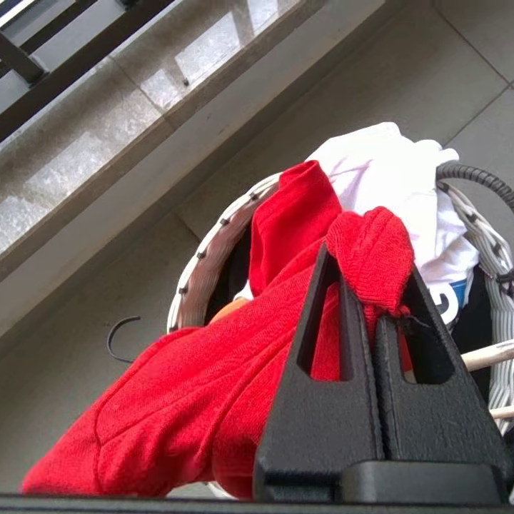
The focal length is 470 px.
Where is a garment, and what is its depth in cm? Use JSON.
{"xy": [378, 165], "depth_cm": 44.6}
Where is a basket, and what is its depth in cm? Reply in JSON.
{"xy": [505, 275], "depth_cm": 45.1}
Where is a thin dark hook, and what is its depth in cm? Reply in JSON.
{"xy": [133, 318], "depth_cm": 77.7}
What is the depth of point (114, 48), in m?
0.51
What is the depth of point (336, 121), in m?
0.83
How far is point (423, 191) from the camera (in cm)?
43.4
